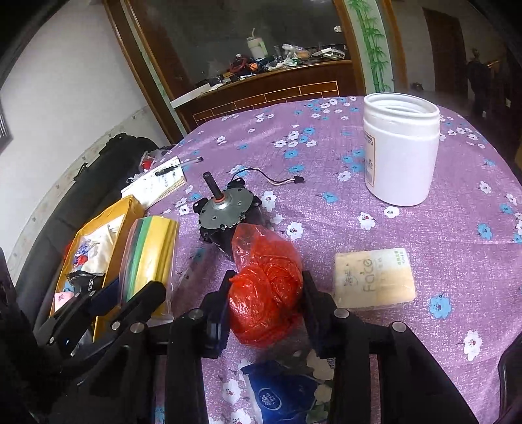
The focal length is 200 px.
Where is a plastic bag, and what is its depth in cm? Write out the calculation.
Location: (267, 287)
Opposite edges: (232, 283), (302, 288)
Size in pixels = sqrt((302 - 232)^2 + (288 - 283)^2) = 70 px
Actual size: about 3.7 cm
Distance = focal length * actual size / size in pixels = 200 * 3.7 / 70 = 10.6 cm
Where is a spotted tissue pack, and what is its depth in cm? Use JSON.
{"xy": [368, 279], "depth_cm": 13.2}
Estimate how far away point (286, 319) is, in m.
0.10
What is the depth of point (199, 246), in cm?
23.8
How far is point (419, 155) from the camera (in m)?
0.14
